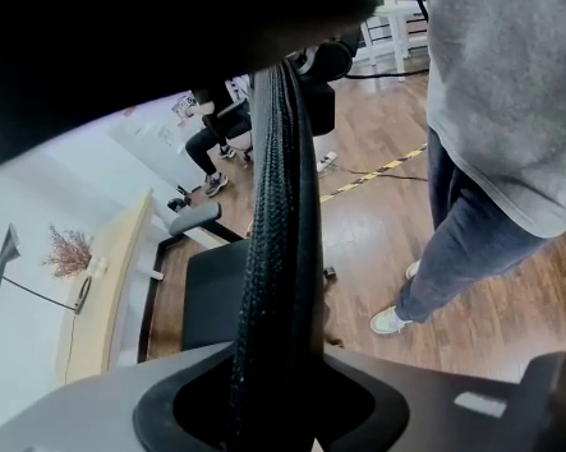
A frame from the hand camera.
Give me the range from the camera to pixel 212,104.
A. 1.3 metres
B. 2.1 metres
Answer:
A
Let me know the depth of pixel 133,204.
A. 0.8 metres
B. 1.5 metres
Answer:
A
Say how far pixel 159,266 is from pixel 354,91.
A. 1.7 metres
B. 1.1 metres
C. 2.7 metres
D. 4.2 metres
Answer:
C
